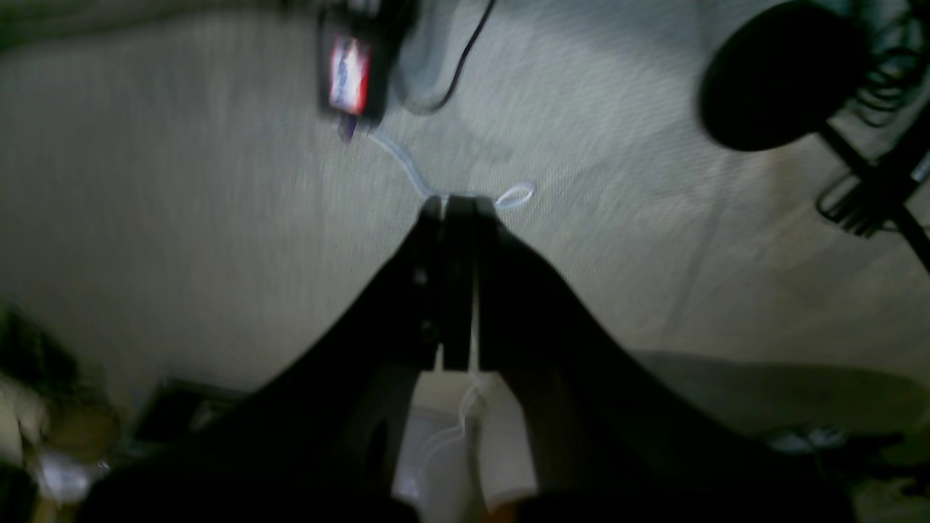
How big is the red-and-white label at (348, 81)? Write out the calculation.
Actual span ≈ 10.0 cm
Endpoints: (347, 111), (351, 38)
Apparent span = √((351 - 347)² + (111 - 38)²) = 73 px
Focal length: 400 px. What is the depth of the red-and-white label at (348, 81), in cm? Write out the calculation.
Distance = focal length × actual span / apparent span = 400 × 10.0 / 73 = 54.8 cm
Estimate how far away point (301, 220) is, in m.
0.830
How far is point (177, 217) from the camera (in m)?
0.851
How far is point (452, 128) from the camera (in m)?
0.653
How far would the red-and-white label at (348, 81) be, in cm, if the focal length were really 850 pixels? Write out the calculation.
Distance = focal length × actual span / apparent span = 850 × 10.0 / 73 = 116.4 cm
